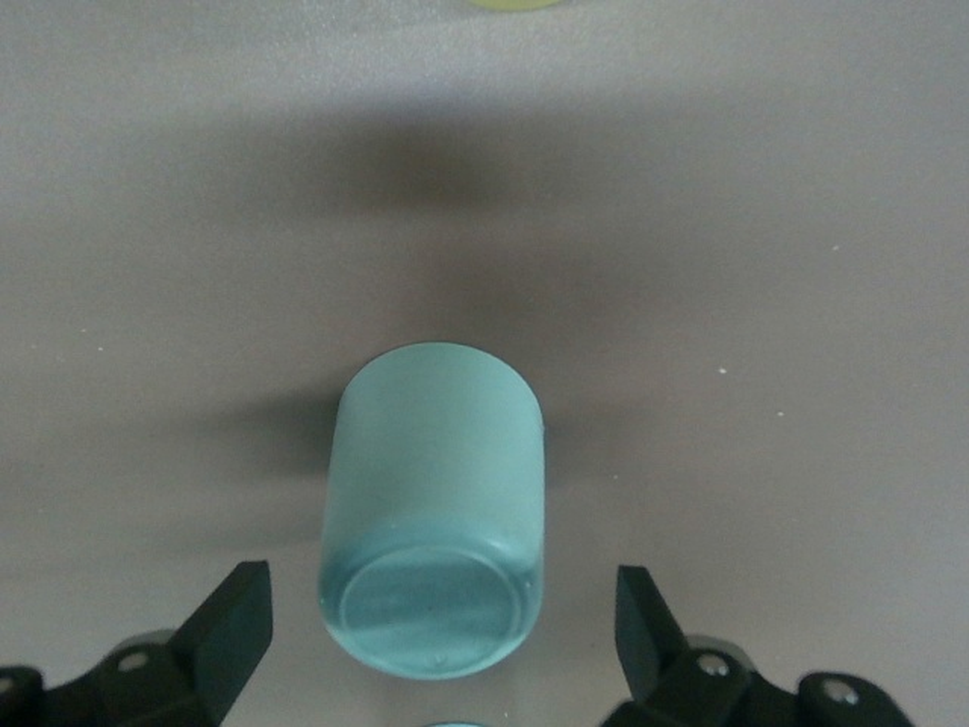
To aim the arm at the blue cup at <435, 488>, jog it 0.002m left and 0.032m up.
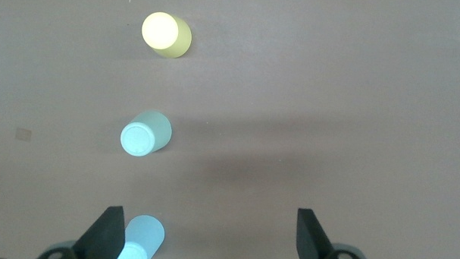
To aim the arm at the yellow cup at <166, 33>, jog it 0.088m left and 0.141m up.
